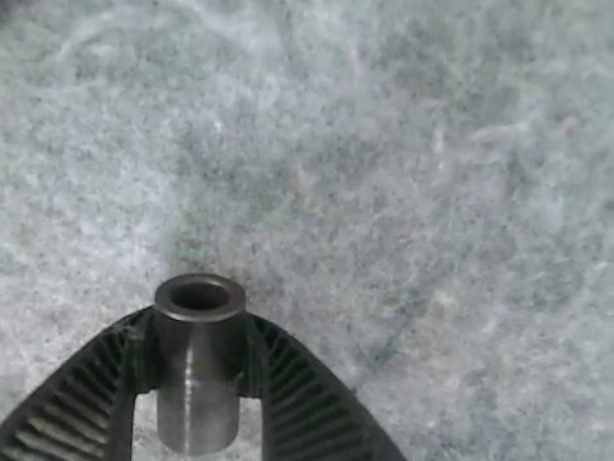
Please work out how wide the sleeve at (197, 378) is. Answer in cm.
1.7 cm
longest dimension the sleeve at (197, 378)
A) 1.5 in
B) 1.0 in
A)
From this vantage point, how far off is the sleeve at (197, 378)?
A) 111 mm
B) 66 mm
A)
